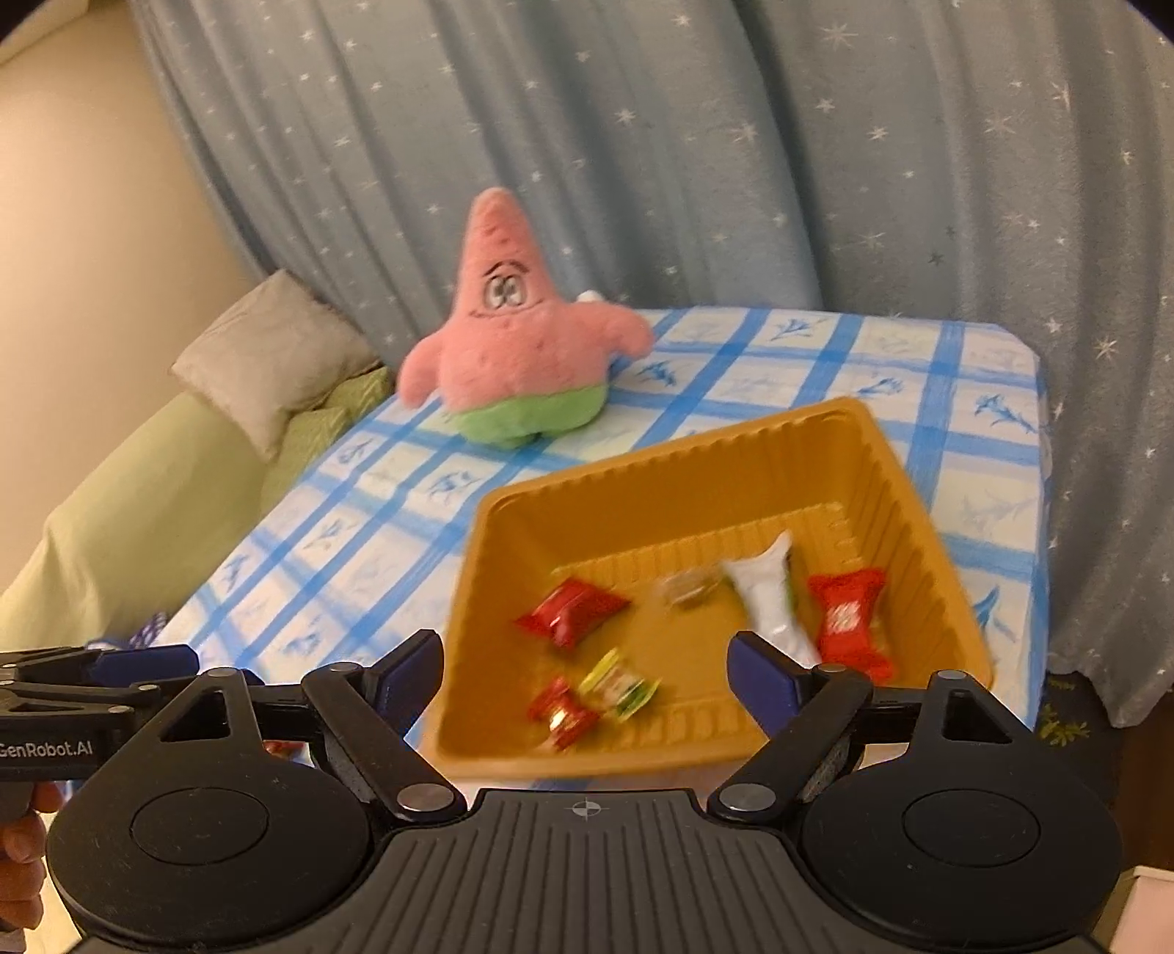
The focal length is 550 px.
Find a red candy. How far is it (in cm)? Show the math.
Pixel: (577, 607)
Edge pixels: (554, 588), (588, 633)
Size in the image = sqrt((588 - 554)^2 + (633 - 588)^2) = 56 px
Physical size: about 3.5 cm
Depth = focal length * physical size / size in the image = 550 * 3.5 / 56 = 34.4 cm
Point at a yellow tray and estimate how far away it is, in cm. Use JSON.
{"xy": [817, 472], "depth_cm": 34.1}
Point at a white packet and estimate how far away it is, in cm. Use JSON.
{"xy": [760, 577], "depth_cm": 30.4}
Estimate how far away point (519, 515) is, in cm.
38.9
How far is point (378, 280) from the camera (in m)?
1.166
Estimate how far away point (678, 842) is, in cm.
5.0
